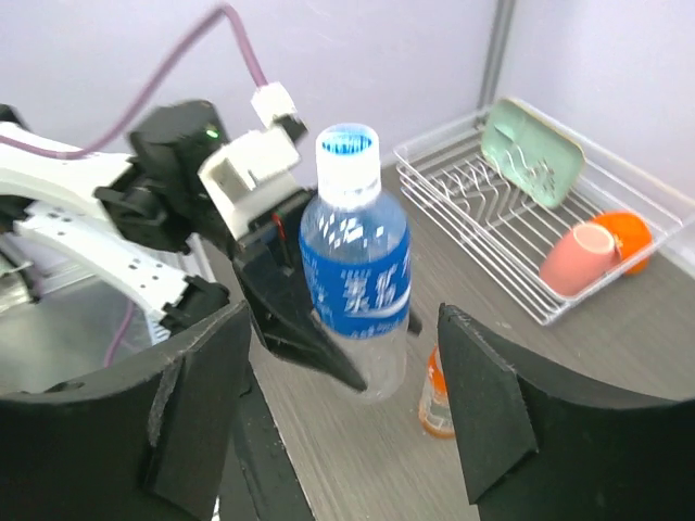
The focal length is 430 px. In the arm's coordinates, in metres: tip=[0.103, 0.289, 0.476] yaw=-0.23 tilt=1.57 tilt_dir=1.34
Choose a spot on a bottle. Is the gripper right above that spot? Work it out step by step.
Bottle: pixel (353, 230)
Where the gripper would land: below the picture
Gap right in the picture ~ 0.004 m
Gap up in the picture ~ 0.059 m
Picture right, in the arm's axes = (cos(yaw), sin(yaw)) = (cos(-0.23), sin(-0.23)) = (0.974, -0.228)
Picture up, in the arm's axes = (-sin(yaw), cos(yaw)) = (0.228, 0.974)
Move = gap right * picture right + gap up * picture up = 0.004 * (0.974, -0.228) + 0.059 * (0.228, 0.974) = (0.017, 0.057) m
Goal = tip + move = (0.103, 0.289) + (0.017, 0.057) = (0.120, 0.346) m
Distance to move = sqrt(0.017**2 + 0.057**2) = 0.059 m
Lined up (within 0.02 m)? 0.059 >= 0.02, so no
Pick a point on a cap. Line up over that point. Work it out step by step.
Cap: pixel (349, 162)
Where the gripper would land: below the picture
Gap right in the picture ~ 0.004 m
Gap up in the picture ~ 0.067 m
Picture right, in the arm's axes = (cos(yaw), sin(yaw)) = (cos(-0.23), sin(-0.23)) = (0.974, -0.228)
Picture up, in the arm's axes = (-sin(yaw), cos(yaw)) = (0.228, 0.974)
Move = gap right * picture right + gap up * picture up = 0.004 * (0.974, -0.228) + 0.067 * (0.228, 0.974) = (0.019, 0.064) m
Goal = tip + move = (0.103, 0.289) + (0.019, 0.064) = (0.122, 0.353) m
Distance to move = sqrt(0.019**2 + 0.064**2) = 0.067 m
Lined up to begin with (within 0.02 m)? 0.067 >= 0.02, so no
